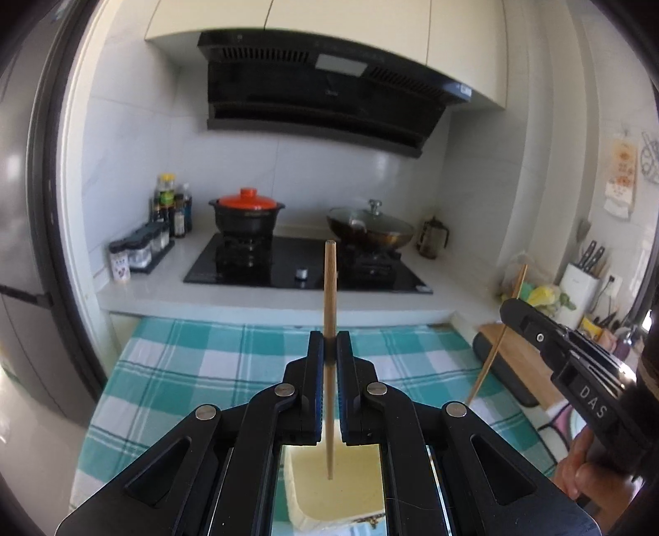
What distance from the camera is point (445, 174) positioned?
3.583ft

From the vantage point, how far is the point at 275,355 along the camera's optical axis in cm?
51.6

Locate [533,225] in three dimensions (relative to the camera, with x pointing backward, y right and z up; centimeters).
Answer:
(-76.1, 80.3, 17.1)

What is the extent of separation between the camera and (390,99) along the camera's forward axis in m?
0.78

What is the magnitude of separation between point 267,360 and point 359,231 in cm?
45.0

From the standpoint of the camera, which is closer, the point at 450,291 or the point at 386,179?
the point at 450,291

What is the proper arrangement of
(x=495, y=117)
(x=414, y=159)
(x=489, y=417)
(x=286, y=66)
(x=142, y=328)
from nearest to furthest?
1. (x=489, y=417)
2. (x=142, y=328)
3. (x=286, y=66)
4. (x=495, y=117)
5. (x=414, y=159)

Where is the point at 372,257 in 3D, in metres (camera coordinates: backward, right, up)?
(-0.849, 0.144, 0.035)

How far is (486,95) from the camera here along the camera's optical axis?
63.6 centimetres

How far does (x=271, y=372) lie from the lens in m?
0.47

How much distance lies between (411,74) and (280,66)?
1.386ft

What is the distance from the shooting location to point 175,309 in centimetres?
53.0

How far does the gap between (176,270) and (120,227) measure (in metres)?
0.24

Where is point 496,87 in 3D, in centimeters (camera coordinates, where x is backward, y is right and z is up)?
(-62.3, 62.9, 68.3)

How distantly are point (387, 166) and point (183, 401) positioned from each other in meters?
1.13

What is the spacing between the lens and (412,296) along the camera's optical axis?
74.9cm

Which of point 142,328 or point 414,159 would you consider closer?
point 142,328

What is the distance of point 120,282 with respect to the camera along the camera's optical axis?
1.725 feet

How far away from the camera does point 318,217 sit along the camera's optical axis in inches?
44.00

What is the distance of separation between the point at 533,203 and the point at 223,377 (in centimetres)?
111.6

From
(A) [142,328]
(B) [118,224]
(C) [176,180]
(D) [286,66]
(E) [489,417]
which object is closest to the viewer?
(E) [489,417]

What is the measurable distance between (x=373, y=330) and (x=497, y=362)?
0.34 meters

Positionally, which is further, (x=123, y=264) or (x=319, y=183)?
(x=319, y=183)
